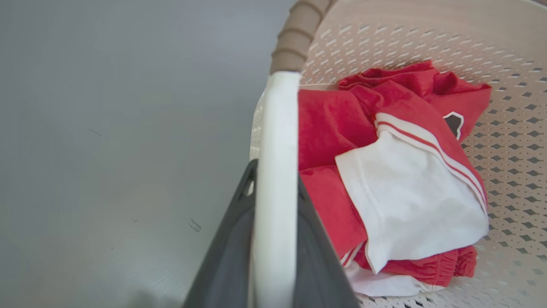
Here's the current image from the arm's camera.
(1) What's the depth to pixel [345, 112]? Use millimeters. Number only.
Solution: 164
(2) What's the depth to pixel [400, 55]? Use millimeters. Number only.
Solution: 170
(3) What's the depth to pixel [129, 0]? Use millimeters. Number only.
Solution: 325
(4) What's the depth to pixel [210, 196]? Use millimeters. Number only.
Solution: 357
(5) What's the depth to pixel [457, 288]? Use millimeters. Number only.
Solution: 196
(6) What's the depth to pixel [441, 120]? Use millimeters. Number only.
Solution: 172
